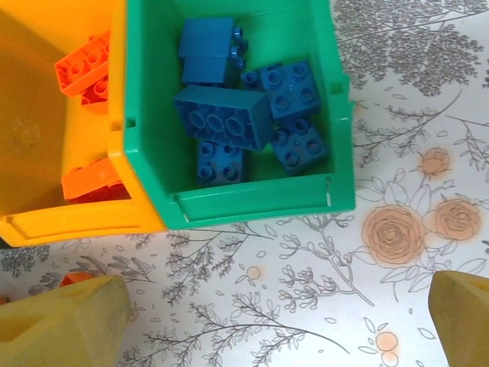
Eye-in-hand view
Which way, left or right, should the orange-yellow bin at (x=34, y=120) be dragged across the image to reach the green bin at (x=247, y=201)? right
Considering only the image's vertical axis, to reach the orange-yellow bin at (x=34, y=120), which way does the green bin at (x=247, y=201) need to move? up
